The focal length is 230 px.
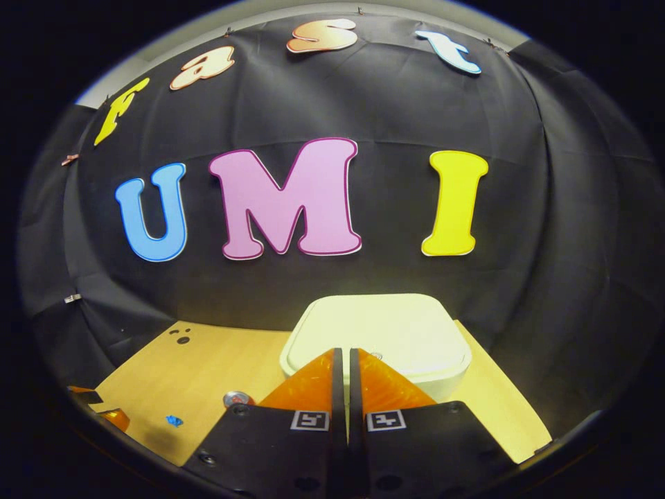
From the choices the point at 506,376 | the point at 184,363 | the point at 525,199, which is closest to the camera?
the point at 506,376

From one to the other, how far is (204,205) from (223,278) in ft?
0.767

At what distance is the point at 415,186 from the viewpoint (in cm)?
44.2

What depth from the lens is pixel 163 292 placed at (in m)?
0.603

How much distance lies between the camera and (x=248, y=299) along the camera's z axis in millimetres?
586

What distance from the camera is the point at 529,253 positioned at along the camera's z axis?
0.469 m

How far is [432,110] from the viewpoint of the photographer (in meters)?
0.372

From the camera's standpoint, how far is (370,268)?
1.709ft

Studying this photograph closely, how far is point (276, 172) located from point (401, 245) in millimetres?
340

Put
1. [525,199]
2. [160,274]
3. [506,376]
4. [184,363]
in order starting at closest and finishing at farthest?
[506,376], [525,199], [184,363], [160,274]

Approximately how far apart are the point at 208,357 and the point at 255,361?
0.570 feet

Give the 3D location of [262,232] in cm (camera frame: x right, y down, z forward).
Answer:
(-16.4, -4.6, 50.0)

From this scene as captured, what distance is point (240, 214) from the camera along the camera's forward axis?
483 mm

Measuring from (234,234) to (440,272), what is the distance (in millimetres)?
528

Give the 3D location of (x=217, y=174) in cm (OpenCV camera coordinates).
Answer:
(-27.3, -20.3, 44.6)

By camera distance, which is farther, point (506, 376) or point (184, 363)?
point (184, 363)

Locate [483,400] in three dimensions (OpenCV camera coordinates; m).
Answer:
(0.300, 0.344, 0.260)

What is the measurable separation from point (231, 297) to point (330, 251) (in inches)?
13.52

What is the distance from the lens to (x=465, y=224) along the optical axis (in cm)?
46.1

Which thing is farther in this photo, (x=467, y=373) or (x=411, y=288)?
(x=411, y=288)

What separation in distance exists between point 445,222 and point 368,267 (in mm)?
224

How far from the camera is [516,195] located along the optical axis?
41.9 cm

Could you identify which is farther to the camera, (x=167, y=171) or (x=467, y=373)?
(x=167, y=171)
